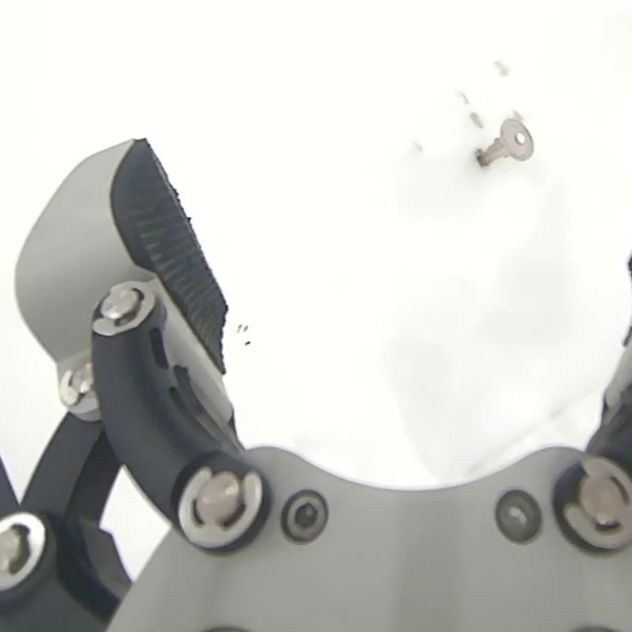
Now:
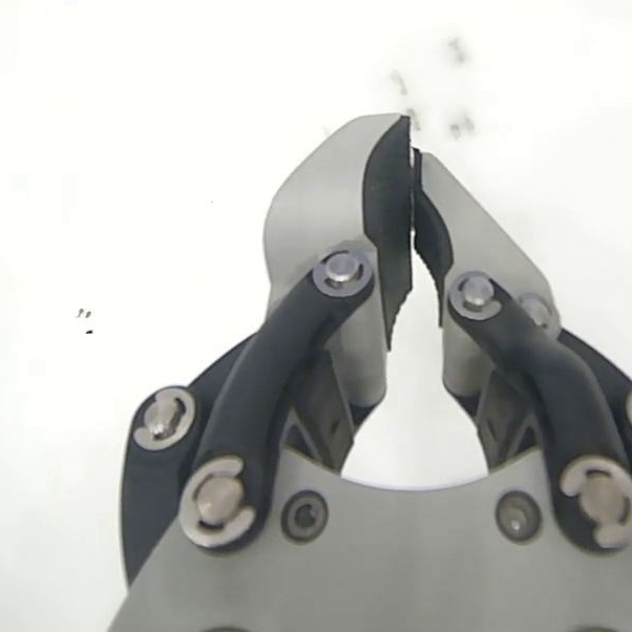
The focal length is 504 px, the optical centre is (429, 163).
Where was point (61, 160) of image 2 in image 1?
[217, 207]
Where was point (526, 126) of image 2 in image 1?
[564, 108]
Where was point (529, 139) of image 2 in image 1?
[569, 117]
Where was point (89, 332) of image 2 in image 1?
[248, 343]
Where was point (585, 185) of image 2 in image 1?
[619, 142]
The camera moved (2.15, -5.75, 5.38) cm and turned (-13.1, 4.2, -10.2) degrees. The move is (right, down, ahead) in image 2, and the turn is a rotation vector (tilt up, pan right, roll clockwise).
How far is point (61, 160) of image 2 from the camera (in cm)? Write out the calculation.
Same point in image 1: (217, 207)
Lens distortion: too large to triangulate
Depth ≈ 20.2 cm
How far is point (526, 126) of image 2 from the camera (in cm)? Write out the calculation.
Same point in image 1: (564, 108)
Lens distortion: small
Without the rotation = (564, 108) rotated by (13.1, -4.2, 10.2) degrees = (549, 12)
Parallax in y = 12 - 126 = -114 px
Pixels from centre = 12 - 163 = -151 px
Depth = (focal length × move down - pixels from centre × move ahead) / parallax = (504 × (-5.75) - (-151) × 5.38) / (-114) = (-2898 - (-812.38)) / (-114) = -2085.62 / (-114) = 18.3 cm
